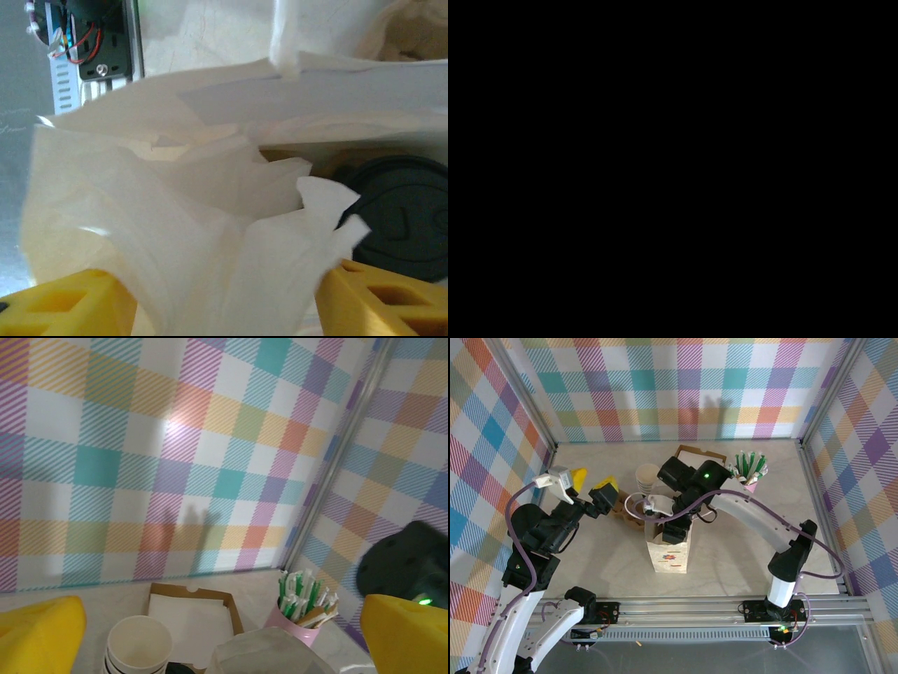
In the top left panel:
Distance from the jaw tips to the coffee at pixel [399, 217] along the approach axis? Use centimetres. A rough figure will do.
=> about 8cm
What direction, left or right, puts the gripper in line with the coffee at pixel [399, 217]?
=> right
